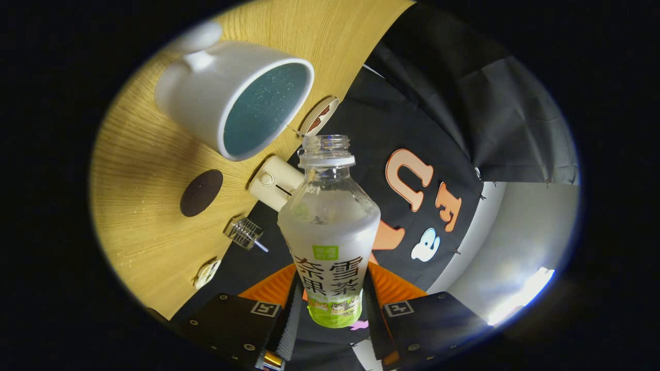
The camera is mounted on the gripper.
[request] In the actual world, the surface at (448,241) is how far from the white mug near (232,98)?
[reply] about 133 cm
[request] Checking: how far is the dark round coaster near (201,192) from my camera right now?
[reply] about 26 cm
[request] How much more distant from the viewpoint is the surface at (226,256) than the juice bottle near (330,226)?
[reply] about 50 cm
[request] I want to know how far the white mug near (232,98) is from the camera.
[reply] about 6 cm
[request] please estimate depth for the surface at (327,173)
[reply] about 9 cm
